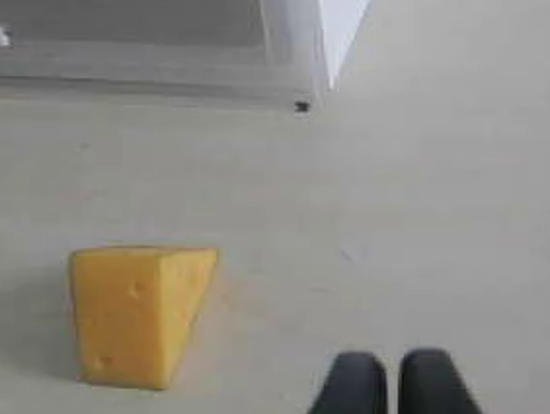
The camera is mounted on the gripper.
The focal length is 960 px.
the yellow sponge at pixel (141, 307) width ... 44 millimetres
